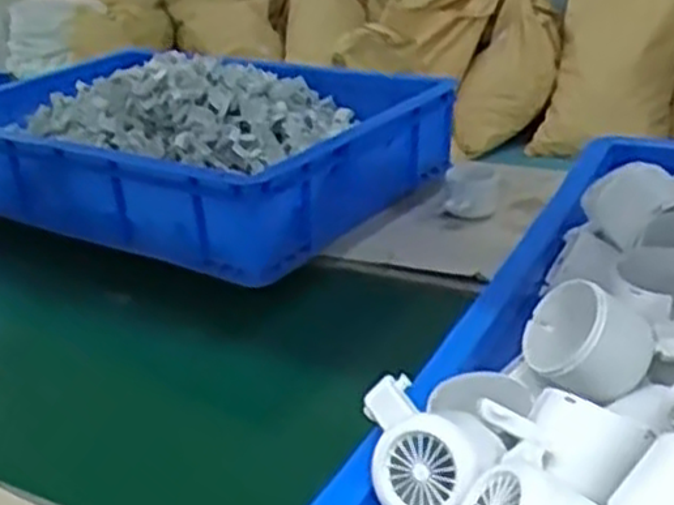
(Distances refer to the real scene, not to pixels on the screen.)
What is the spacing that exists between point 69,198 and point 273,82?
29.9cm

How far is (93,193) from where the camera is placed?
932 mm

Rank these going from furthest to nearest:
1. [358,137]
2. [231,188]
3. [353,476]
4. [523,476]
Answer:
[358,137], [231,188], [353,476], [523,476]

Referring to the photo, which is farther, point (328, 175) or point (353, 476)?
point (328, 175)

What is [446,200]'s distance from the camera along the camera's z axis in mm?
1026

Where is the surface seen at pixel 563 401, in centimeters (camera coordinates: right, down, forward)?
(11.1, 7.3, 45.2)

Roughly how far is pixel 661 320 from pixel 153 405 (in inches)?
25.77

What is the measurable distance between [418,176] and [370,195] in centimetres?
10.7

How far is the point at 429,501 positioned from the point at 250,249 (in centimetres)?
47.2

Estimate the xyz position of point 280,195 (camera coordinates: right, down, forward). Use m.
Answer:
(-0.054, -0.055, 0.857)

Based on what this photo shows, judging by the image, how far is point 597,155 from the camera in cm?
82.5

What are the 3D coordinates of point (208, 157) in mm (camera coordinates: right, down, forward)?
(-145, -107, 1011)

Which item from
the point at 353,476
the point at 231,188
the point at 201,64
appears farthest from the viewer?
the point at 201,64

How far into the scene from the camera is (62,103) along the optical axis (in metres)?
1.127

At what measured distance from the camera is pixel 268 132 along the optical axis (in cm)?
105.3

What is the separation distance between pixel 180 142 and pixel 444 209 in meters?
0.307

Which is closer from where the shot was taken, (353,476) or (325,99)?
(353,476)

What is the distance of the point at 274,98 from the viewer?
1.087 meters

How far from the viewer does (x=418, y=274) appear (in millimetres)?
951

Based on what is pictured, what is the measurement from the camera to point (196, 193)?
0.872 meters

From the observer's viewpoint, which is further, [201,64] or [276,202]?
[201,64]

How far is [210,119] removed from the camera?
1.031m

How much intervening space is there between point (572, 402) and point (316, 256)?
0.499m
